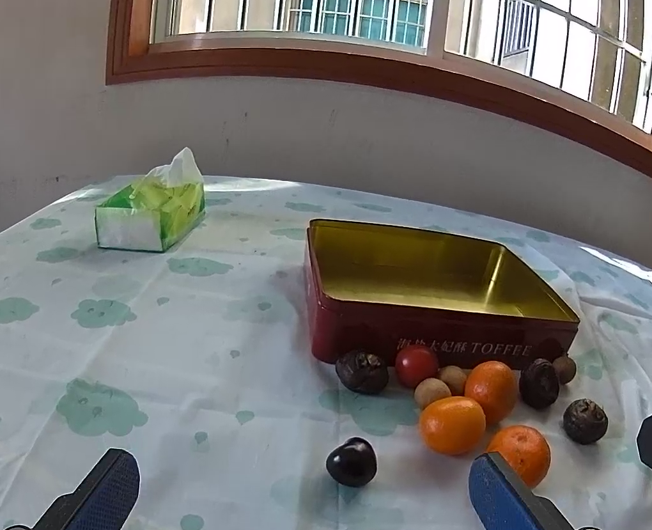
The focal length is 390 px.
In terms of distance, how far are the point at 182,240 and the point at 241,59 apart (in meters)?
0.524

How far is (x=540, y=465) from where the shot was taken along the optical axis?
0.172 m

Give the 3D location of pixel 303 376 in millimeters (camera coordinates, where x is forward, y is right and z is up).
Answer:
(260, -15, -75)

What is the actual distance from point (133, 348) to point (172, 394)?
0.062 m

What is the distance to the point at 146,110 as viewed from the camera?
822 millimetres

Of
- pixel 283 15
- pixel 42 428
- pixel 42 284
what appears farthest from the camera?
pixel 283 15

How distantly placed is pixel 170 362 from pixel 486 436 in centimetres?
22.3

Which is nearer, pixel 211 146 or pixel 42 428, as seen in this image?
pixel 42 428

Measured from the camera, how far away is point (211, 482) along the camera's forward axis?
0.172 metres

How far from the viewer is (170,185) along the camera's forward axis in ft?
1.451

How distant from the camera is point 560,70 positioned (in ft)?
2.874

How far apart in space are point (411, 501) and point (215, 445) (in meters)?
0.113

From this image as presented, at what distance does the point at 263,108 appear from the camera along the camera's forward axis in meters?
0.811

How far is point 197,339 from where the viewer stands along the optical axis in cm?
28.2

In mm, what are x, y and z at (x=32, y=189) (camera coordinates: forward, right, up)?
(912, -846, 268)

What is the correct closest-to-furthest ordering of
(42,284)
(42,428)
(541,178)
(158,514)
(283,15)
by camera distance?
(158,514), (42,428), (42,284), (541,178), (283,15)

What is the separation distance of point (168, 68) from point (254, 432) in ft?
2.801

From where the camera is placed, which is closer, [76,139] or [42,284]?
[42,284]

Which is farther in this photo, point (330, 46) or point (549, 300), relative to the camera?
point (330, 46)

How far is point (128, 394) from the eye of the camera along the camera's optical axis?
218 millimetres

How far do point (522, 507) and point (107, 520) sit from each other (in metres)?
0.103

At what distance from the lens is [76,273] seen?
356mm

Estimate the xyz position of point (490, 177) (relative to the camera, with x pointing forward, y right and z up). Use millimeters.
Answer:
(816, 366, 208)
